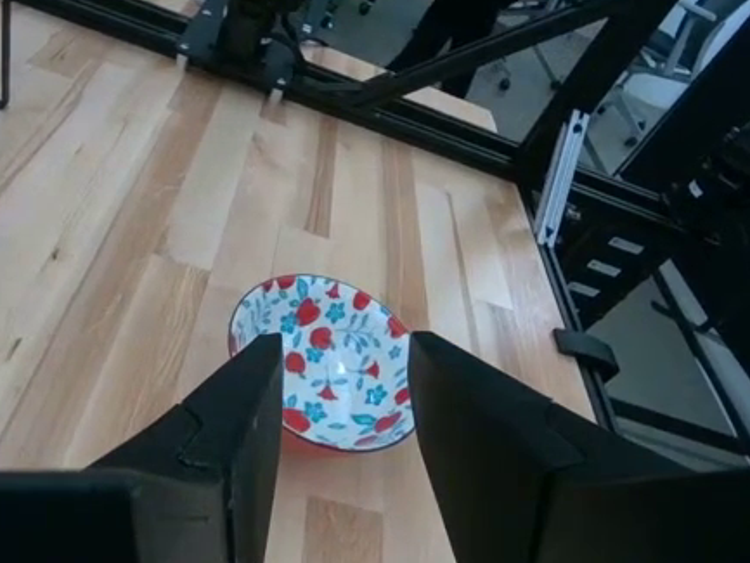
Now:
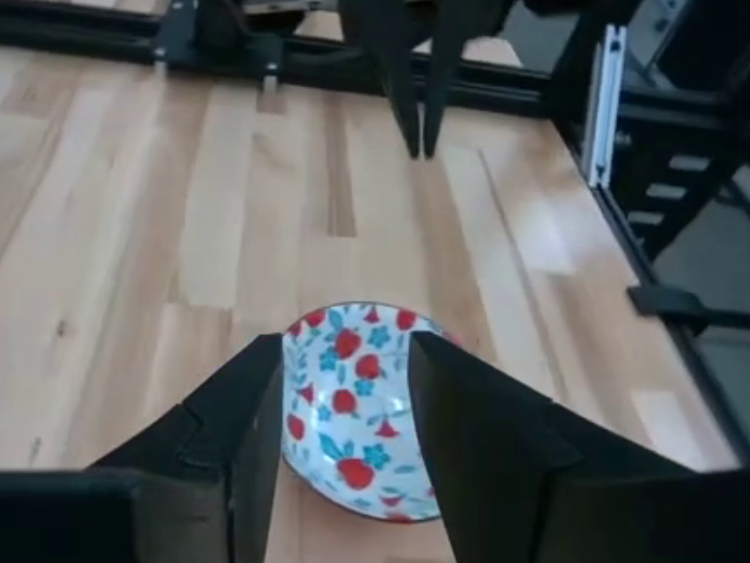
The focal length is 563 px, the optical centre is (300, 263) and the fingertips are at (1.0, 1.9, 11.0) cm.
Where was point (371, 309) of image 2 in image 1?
[334, 285]
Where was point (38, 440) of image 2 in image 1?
[19, 340]
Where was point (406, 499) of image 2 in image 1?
[334, 447]
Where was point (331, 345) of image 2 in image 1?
[294, 311]
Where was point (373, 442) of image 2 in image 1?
[314, 400]
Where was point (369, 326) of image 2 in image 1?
[329, 301]
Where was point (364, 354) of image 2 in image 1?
[320, 325]
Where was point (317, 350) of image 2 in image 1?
[281, 312]
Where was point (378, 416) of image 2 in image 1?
[322, 381]
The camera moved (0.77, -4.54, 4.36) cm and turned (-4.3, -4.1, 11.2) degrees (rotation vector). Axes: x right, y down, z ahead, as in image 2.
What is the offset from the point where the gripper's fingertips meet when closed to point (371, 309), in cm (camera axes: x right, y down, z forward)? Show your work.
Match in image 1: (334, 285)
Lens distortion: small
With the camera's turn undone = (334, 285) rotated by (4.3, 4.1, -11.2) degrees = (374, 232)
Parallax in y = 232 - 309 = -77 px
Pixels from centre = 232 - 263 = -31 px
Depth = (focal length × move down - pixels from centre × move ahead) / parallax = (563 × (-4.54) - (-31) × 4.36) / (-77) = (-2556.02 - (-135.16)) / (-77) = -2420.86 / (-77) = 31.4 cm
Right of the camera = (x - centre x) × depth / focal length = (371 - 300) × 31.4 / 563 = 4.0 cm
Down from the camera = (y - centre y) × depth / focal length = (309 - 263) × 31.4 / 563 = 2.6 cm
Offset = (right, down, depth) - fingertips = (4.0, 2.6, 31.4) - (1.0, 1.9, 11.0) = (3.0, 0.7, 20.4) cm
Is that point where the fingertips would close? no
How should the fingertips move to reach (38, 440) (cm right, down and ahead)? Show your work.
Match in image 1: (19, 340)
Lens distortion: small
With the camera's turn undone = (19, 340) rotated by (4.3, 4.1, -11.2) degrees = (85, 343)
Parallax in y = 343 - 440 = -97 px
Pixels from centre = 343 - 263 = 80 px
Depth = (focal length × move down - pixels from centre × move ahead) / parallax = (563 × (-4.54) - 80 × 4.36) / (-97) = (-2556.02 - 348.8) / (-97) = -2904.82 / (-97) = 29.9 cm
Right of the camera = (x - centre x) × depth / focal length = (38 - 300) × 29.9 / 563 = -13.9 cm
Down from the camera = (y - centre y) × depth / focal length = (440 - 263) × 29.9 / 563 = 9.4 cm
Offset = (right, down, depth) - fingertips = (-13.9, 9.4, 29.9) - (1.0, 1.9, 11.0) = (-14.9, 7.5, 18.9) cm
Is that point where the fingertips would close? no
